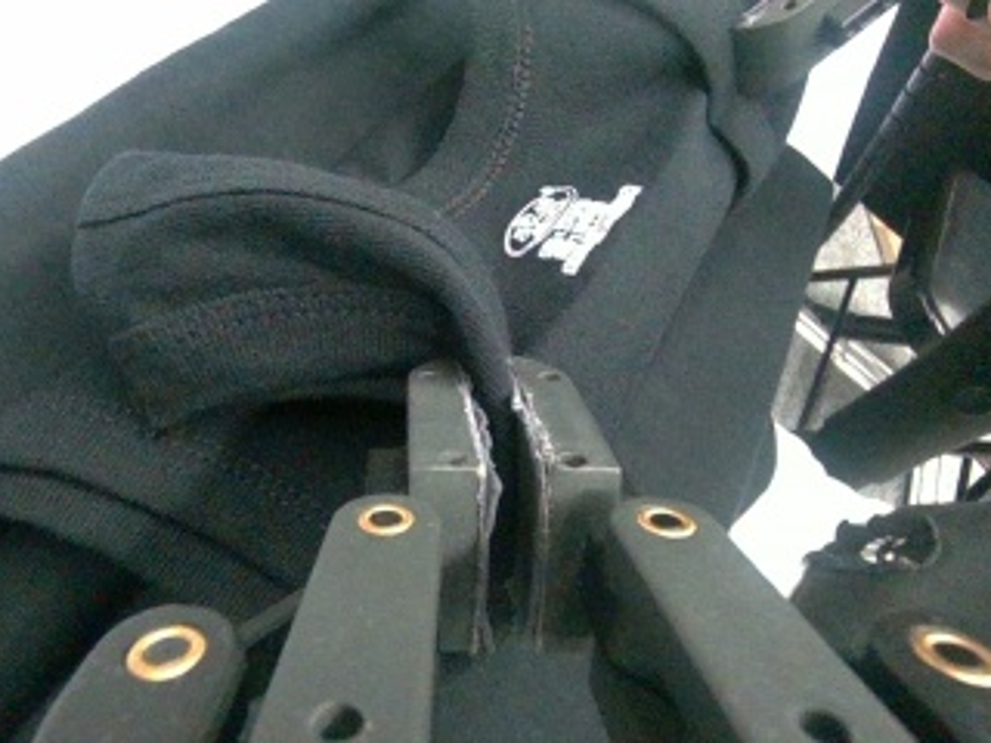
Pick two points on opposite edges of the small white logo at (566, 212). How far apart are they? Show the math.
Real span ≈ 1.9 cm
Endpoints: (540, 191), (599, 240)
Apparent span = sqrt((599 - 540)^2 + (240 - 191)^2) = 77 px
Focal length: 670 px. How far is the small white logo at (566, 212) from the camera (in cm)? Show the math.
Depth = focal length * real span / apparent span = 670 * 1.9 / 77 = 16.5 cm
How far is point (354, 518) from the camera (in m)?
0.069
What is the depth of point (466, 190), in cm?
16.1
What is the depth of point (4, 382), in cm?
12.2
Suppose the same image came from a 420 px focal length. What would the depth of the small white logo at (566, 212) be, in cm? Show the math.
Depth = focal length * real span / apparent span = 420 * 1.9 / 77 = 10.4 cm
